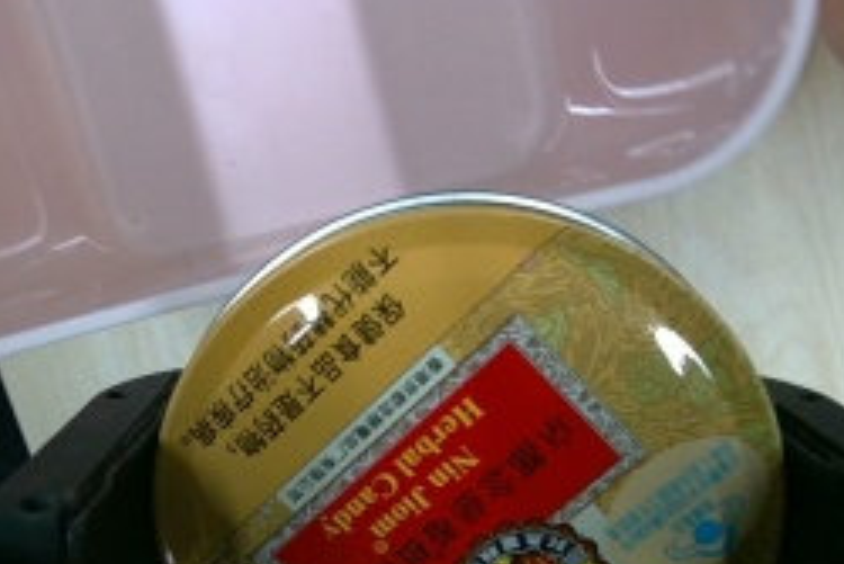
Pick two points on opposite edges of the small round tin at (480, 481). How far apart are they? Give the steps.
Actual size ≈ 6.0 cm
Edges: (160, 481), (778, 481)
Size in pixels = 778 - 160 = 618 px
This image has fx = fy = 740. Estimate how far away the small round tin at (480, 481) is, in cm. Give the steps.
Distance from the camera = focal length * actual size / size in pixels = 740 * 6.0 / 618 = 7.2 cm
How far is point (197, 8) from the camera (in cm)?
21.6
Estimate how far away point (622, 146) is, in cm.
22.8
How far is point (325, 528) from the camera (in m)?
0.071
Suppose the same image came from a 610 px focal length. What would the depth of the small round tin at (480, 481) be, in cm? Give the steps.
Distance from the camera = focal length * actual size / size in pixels = 610 * 6.0 / 618 = 5.9 cm
